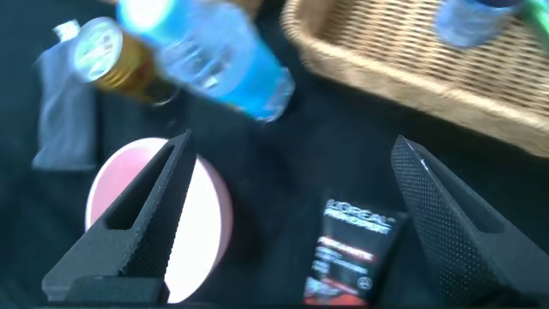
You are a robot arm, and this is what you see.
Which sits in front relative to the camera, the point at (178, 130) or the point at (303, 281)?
The point at (303, 281).

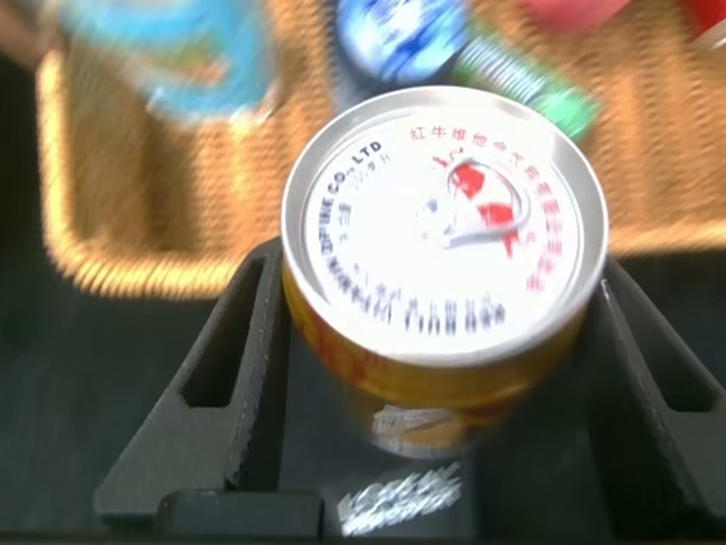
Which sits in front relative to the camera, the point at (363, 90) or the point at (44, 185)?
The point at (363, 90).

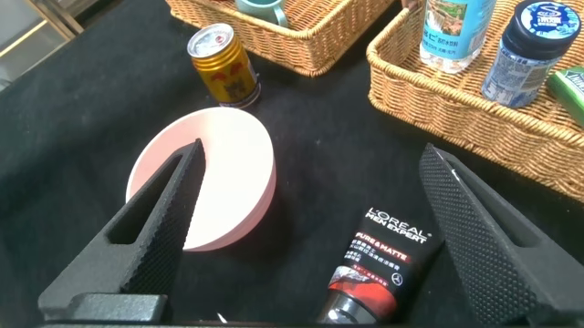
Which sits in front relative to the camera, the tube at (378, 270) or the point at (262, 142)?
The tube at (378, 270).

